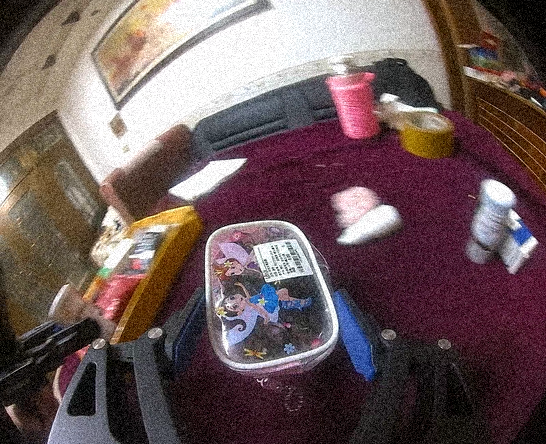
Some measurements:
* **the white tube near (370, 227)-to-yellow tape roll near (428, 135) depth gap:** 4 cm
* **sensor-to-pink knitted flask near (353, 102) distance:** 33 cm
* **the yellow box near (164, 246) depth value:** 29 cm
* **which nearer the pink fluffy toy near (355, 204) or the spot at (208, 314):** The spot at (208, 314)
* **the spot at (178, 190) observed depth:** 55 cm
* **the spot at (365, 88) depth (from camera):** 30 cm
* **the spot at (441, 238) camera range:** 17 cm
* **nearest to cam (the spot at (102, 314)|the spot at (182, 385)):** The spot at (182, 385)
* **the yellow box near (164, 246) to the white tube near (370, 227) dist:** 28 cm
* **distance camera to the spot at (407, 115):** 28 cm
